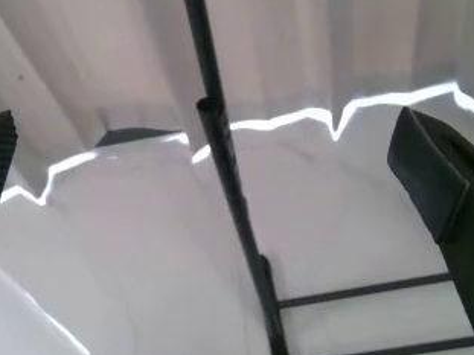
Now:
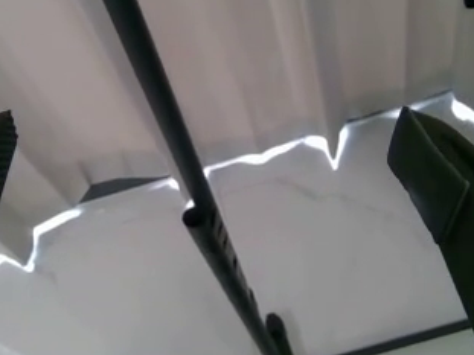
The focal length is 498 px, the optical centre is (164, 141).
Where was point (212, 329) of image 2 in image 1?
[206, 266]
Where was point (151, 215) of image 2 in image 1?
[161, 165]
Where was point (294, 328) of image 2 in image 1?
[280, 269]
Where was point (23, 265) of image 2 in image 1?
[37, 199]
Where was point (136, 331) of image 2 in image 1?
[136, 262]
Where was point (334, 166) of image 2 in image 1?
[335, 138]
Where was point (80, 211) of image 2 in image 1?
[95, 154]
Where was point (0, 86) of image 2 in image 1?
[39, 24]
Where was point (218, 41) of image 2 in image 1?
[241, 5]
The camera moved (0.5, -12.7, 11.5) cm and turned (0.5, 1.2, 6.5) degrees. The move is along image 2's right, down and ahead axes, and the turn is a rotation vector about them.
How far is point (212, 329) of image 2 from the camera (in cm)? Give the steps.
Match in image 1: (206, 266)
Lens distortion: small
Corrected for the turn = (206, 266) rotated by (-0.5, -1.2, -6.5) degrees = (210, 265)
Parallax in y = 265 − 329 = -64 px
Pixels from centre = 265 − 141 = 124 px
Depth = (focal length × move down − pixels from centre × move ahead) ÷ parallax = (498 × (-12.7) − 124 × 11.5) ÷ (-64) = (-6324.6 − 1426) ÷ (-64) = -7750.6 ÷ (-64) = 121.1 cm
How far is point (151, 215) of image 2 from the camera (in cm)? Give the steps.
Match in image 1: (161, 165)
Lens distortion: small
Corrected for the turn = (161, 165) rotated by (-0.5, -1.2, -6.5) degrees = (154, 170)
Parallax in y = 170 − 215 = -45 px
Pixels from centre = 170 − 141 = 29 px
Depth = (focal length × move down − pixels from centre × move ahead) ÷ parallax = (498 × (-12.7) − 29 × 11.5) ÷ (-45) = (-6324.6 − 333.5) ÷ (-45) = -6658.1 ÷ (-45) = 148.0 cm
